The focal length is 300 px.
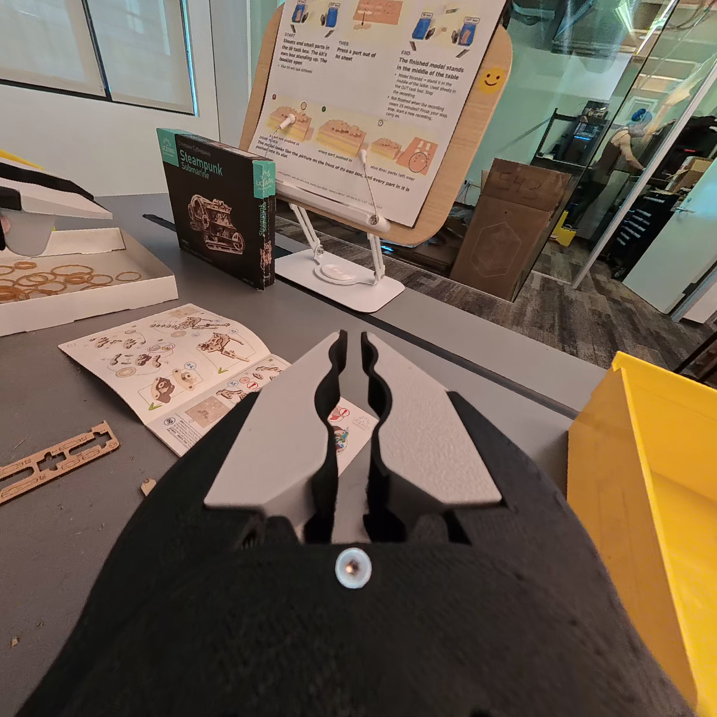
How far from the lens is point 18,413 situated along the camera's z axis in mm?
237

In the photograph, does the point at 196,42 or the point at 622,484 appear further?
the point at 196,42

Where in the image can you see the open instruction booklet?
(173,365)

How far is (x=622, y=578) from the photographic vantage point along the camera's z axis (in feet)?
0.521

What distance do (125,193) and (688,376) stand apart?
4.478 meters

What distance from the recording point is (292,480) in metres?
0.068

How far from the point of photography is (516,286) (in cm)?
253.2

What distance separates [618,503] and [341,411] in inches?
8.55

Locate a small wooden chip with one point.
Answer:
[148, 486]

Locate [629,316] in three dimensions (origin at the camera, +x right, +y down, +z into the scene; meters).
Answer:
(2.585, -0.396, 2.883)

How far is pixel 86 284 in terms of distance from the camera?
0.387 meters

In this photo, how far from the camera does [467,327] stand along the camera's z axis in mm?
505

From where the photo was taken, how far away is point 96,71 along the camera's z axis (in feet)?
7.009

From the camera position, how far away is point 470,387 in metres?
0.377

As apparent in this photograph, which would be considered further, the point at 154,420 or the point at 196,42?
the point at 196,42

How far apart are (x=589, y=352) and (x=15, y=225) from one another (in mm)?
2700

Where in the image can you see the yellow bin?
[652, 485]

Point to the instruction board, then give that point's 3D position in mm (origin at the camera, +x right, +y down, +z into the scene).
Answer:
[380,109], at (26, -304, 368)

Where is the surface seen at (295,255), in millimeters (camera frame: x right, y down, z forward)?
(-125, -202, 592)

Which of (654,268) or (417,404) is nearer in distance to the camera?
(417,404)

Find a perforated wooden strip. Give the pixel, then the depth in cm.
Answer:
(53, 462), 21.5 cm

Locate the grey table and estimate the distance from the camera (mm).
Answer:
(76,563), 174 mm

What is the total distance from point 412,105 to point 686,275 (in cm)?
424.4
